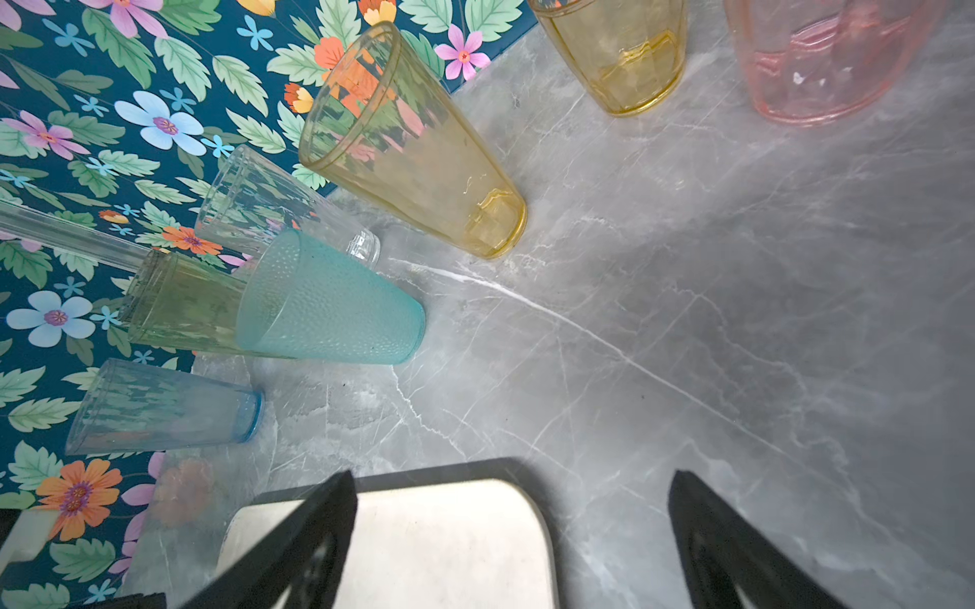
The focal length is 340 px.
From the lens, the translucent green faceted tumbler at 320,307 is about 0.218 m away.
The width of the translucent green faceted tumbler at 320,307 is 0.070 m.
